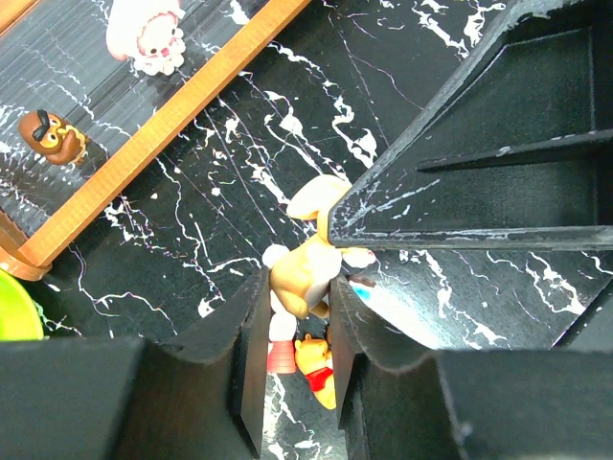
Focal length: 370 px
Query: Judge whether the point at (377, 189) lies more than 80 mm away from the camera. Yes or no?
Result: yes
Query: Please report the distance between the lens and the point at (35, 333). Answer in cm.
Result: I'd say 26.0 cm.
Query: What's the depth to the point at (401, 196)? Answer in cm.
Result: It's roughly 11.2 cm from the lens.
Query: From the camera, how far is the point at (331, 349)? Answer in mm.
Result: 106 mm or so.
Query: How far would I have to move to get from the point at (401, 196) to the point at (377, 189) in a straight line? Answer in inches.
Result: Best guess: 0.3 in.
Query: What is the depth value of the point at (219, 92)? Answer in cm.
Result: Somewhere near 30.3 cm.
